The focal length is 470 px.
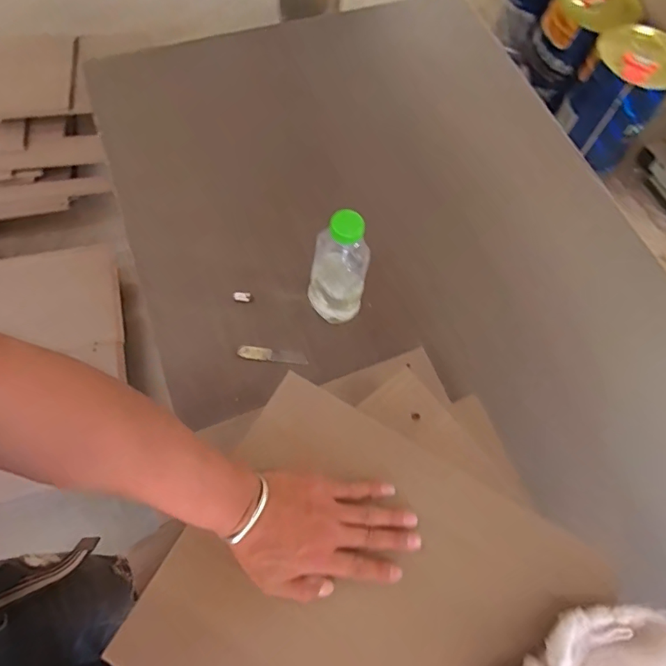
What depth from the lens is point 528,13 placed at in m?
1.638

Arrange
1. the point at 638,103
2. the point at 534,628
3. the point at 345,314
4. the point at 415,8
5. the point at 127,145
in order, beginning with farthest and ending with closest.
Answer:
1. the point at 638,103
2. the point at 415,8
3. the point at 127,145
4. the point at 345,314
5. the point at 534,628

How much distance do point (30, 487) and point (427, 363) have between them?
99.6 cm

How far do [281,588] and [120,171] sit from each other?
744 millimetres

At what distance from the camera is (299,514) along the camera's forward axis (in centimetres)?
43.2

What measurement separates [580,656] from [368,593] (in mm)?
186

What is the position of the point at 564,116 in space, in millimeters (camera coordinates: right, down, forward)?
(727, -681, 1467)

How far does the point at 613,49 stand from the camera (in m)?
1.311

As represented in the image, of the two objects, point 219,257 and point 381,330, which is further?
point 219,257

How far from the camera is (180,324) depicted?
2.384 ft

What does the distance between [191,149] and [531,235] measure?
0.651 meters

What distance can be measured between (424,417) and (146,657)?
1.162ft

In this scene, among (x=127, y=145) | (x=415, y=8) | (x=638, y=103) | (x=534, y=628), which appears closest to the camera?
(x=534, y=628)

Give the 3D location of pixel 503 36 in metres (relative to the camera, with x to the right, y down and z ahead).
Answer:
(0.641, -1.112, 1.752)

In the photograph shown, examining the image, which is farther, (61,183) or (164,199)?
(61,183)

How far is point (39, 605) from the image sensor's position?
54.8 cm

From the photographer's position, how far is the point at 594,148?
4.645ft

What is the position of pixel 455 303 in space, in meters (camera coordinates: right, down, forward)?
(0.188, -0.046, 0.719)

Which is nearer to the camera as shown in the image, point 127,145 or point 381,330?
point 381,330

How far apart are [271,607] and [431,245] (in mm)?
530

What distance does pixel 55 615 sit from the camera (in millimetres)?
554

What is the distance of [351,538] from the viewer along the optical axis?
443mm

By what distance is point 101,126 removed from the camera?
0.858 m
